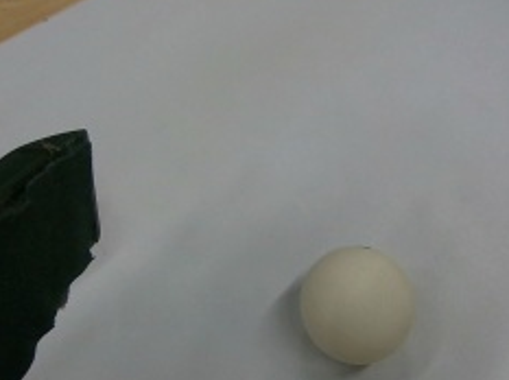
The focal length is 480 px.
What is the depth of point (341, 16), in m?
0.316
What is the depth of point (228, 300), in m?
0.193
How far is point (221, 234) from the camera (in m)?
0.213
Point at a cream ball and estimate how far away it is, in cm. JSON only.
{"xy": [357, 304], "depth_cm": 15.4}
